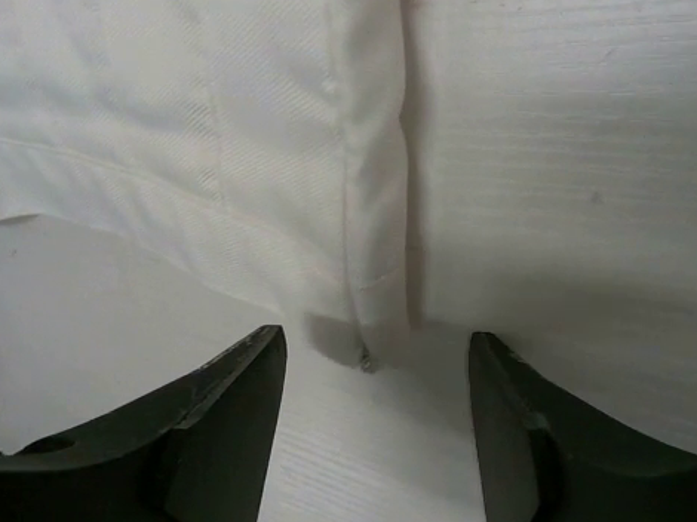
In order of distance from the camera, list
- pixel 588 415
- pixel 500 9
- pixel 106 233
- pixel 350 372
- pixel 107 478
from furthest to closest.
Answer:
pixel 106 233, pixel 350 372, pixel 500 9, pixel 588 415, pixel 107 478

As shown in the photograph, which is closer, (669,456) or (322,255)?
(669,456)

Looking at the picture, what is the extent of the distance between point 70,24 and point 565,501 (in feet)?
0.570

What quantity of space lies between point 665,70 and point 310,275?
9.7 cm

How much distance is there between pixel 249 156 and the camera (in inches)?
5.94

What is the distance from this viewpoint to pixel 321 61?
0.122m

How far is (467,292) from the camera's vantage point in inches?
5.70

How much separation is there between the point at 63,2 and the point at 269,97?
0.075 metres

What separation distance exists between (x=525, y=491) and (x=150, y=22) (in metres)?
0.139

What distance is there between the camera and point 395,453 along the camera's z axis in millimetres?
186

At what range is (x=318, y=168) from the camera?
136 mm

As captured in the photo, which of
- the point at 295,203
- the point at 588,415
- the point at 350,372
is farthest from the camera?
the point at 350,372

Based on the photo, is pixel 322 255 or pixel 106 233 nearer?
pixel 322 255

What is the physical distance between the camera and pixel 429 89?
129 millimetres

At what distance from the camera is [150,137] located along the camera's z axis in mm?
173

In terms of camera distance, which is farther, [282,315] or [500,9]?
[282,315]

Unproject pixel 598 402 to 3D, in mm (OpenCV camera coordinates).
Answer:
(62, 35, 136)

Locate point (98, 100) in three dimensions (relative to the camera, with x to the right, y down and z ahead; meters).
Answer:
(-0.073, -0.047, 0.178)

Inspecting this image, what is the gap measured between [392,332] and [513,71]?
0.240 ft

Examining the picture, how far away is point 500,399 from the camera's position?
0.343 ft

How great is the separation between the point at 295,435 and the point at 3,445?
284mm

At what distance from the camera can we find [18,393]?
1.125ft

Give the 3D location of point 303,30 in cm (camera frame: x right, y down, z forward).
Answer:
(-0.9, -4.8, 12.2)
